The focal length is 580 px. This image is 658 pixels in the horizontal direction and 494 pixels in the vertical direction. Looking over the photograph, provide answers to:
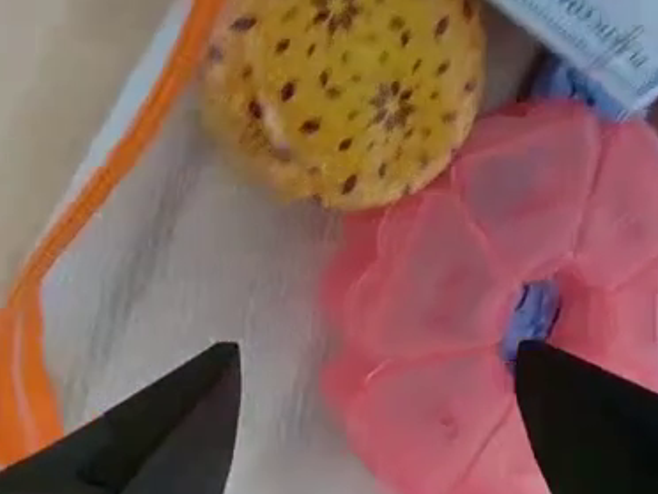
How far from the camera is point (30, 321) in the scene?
5.41 inches

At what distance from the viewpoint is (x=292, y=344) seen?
0.164 meters

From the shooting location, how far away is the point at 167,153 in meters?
0.143

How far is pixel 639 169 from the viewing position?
0.147 metres

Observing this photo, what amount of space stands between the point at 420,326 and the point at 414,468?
3.8 cm

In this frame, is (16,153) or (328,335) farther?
(328,335)

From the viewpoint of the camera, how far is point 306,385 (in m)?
0.168

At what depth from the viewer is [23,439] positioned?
0.455 ft

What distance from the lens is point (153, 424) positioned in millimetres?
71

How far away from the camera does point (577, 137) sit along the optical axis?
142 millimetres

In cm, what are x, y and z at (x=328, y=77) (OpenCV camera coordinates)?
(0.0, -3.6, 12.2)

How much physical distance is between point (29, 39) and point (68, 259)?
5.1 cm

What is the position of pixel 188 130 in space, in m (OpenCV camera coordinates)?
(-0.035, -0.029, 0.144)

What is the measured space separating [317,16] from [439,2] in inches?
1.08

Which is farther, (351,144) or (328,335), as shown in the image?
(328,335)

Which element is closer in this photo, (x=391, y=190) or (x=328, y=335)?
(x=391, y=190)

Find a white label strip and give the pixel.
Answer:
(558, 13)

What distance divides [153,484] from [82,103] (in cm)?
10.0
